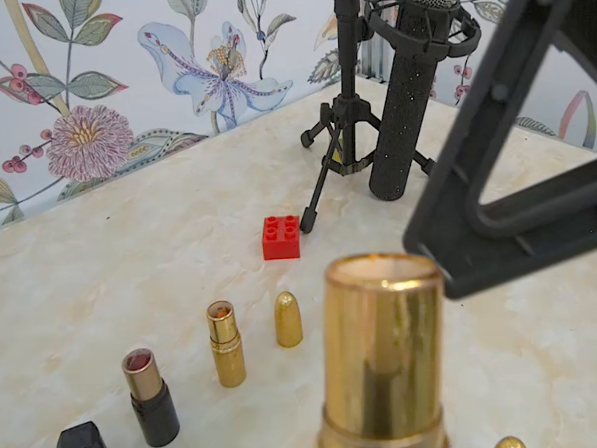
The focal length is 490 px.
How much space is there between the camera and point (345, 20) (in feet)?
1.457

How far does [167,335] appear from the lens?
0.398m

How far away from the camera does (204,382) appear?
359mm

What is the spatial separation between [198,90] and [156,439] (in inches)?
17.10

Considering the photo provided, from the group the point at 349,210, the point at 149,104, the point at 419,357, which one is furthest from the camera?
the point at 149,104

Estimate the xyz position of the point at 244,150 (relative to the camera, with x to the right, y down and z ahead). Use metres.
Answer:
(-0.060, -0.085, 0.619)

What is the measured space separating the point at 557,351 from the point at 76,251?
1.358 ft

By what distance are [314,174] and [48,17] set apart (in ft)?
0.955

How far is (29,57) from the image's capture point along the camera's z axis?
0.518 m

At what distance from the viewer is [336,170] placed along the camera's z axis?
1.731 feet

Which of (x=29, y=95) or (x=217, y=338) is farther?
(x=29, y=95)

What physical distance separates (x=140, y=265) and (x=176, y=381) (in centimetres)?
13.1

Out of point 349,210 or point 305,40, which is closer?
point 349,210

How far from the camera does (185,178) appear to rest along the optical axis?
1.882 ft

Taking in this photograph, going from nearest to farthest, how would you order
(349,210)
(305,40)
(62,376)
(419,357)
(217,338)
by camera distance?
(419,357) → (217,338) → (62,376) → (349,210) → (305,40)

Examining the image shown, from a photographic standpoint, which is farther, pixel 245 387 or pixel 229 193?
pixel 229 193

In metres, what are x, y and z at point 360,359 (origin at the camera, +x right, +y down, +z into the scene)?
(0.009, 0.018, 0.069)

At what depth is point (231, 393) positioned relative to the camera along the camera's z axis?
1.150 feet

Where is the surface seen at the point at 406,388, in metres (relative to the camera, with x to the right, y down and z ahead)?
(0.016, 0.022, 0.070)

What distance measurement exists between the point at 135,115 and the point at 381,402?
0.593 metres

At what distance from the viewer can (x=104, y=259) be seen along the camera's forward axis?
1.555 feet

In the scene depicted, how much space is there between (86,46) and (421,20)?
0.353 meters

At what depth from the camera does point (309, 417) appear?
32.8 cm
